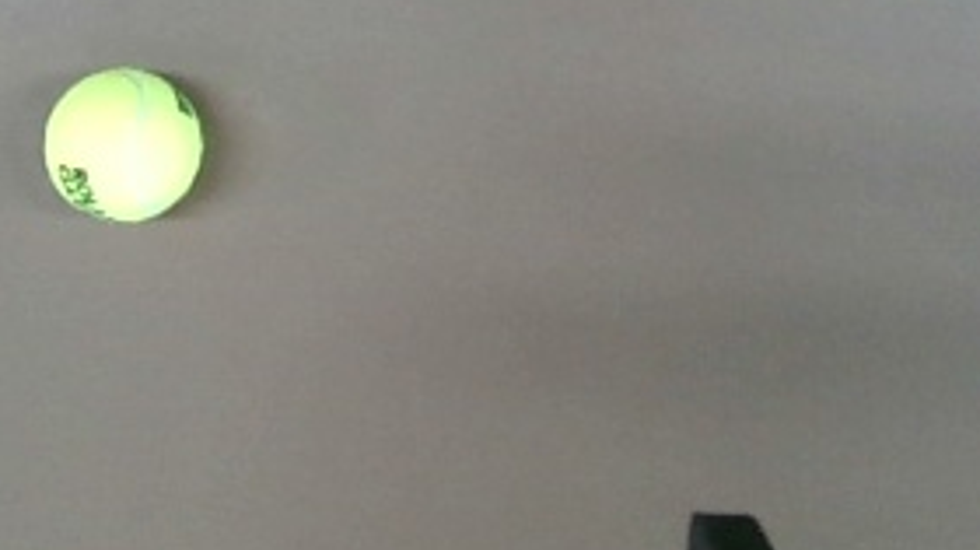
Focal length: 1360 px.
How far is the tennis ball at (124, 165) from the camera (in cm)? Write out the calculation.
Physical span ≈ 6.7 cm
Edges: (124, 68), (124, 222)
Apparent span = 222 - 68 = 154 px
Distance = focal length * physical span / apparent span = 1360 * 6.7 / 154 = 59.2 cm
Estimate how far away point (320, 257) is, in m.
0.64
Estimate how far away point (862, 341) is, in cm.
64.2
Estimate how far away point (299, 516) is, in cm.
64.8
